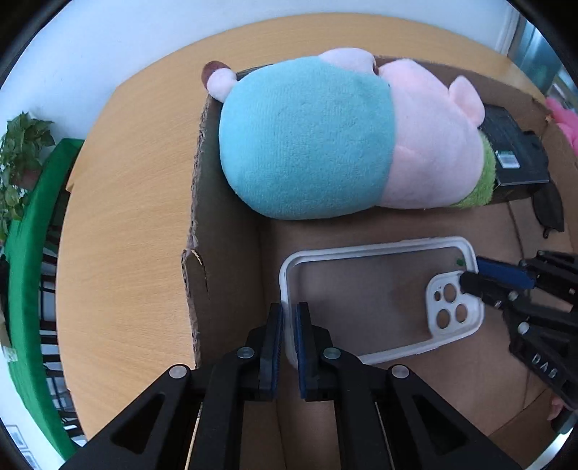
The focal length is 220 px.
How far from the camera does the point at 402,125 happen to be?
3.23 inches

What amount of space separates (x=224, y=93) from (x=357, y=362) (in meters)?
0.148

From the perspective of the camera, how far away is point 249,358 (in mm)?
75

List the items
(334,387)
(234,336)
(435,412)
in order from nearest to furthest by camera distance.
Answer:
1. (435,412)
2. (334,387)
3. (234,336)

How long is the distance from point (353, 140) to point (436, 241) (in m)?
0.103

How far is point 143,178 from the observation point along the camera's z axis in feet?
0.702

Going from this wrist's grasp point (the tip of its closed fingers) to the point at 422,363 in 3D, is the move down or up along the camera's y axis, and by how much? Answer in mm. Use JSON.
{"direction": "down", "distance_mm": 47}

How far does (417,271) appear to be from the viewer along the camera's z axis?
139 millimetres

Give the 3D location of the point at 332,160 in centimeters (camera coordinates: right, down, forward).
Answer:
(1.9, -4.0, 9.3)

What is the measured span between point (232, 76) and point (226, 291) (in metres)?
0.124

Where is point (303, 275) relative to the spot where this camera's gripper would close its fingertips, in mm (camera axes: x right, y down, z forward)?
(10, -18, 19)

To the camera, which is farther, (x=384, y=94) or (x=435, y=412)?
(x=384, y=94)

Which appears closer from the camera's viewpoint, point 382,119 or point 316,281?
point 382,119

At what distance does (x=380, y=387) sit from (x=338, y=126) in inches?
4.07

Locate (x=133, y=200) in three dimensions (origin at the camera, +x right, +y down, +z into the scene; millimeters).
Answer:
(-182, -58, 208)

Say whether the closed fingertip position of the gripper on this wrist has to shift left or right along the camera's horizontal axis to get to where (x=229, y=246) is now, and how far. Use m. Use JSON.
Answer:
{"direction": "left", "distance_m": 0.031}

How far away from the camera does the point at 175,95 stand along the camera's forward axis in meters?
0.258

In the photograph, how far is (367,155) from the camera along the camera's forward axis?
91 millimetres

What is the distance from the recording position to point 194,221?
0.290ft

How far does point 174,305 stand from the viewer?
169mm

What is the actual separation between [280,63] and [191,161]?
159 mm

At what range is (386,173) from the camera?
0.320 feet

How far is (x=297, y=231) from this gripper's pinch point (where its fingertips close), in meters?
0.057

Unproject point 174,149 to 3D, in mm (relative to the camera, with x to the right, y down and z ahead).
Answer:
(-134, -118, 216)

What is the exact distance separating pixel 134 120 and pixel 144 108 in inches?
1.18

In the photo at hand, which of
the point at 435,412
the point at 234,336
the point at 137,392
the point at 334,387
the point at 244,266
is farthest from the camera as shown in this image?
the point at 137,392

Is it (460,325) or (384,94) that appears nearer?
(384,94)
